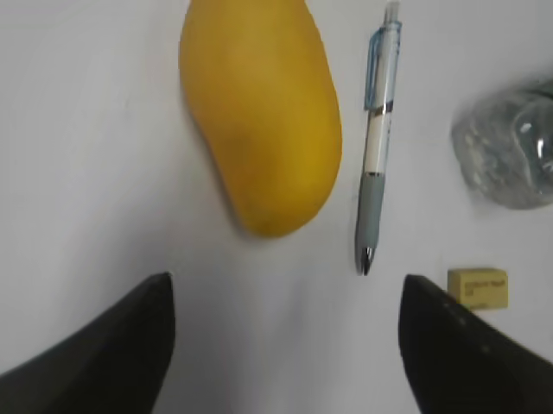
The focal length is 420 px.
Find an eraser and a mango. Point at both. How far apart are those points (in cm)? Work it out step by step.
Eraser: at (477, 288), depth: about 24.3 cm
Mango: at (263, 113), depth: about 16.7 cm
Gap in the image plane: about 14.7 cm
Depth gap = 24.3 - 16.7 = 7.6 cm
Straight-line distance = sqrt(gap in the image plane^2 + depth gap^2) = sqrt(14.7^2 + 7.6^2) = 16.5 cm
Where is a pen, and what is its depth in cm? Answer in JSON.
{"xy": [376, 147], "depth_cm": 22.8}
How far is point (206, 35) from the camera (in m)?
0.17
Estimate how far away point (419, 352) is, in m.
0.10
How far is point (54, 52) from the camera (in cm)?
19.5
